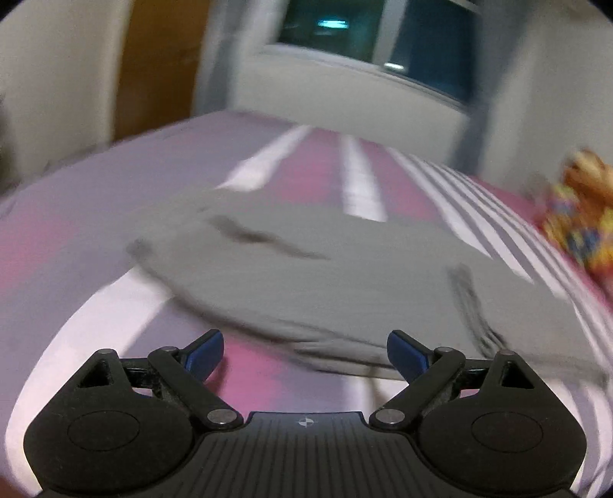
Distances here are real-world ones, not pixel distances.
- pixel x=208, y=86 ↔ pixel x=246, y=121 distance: 40.7 in.
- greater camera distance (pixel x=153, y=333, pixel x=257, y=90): Pixel x=257, y=90.
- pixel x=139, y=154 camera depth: 17.9 in.
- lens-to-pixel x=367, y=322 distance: 8.3 in.
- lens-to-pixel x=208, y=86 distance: 61.8 in.
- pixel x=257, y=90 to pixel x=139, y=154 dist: 63.0 in.
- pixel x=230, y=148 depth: 22.9 in.
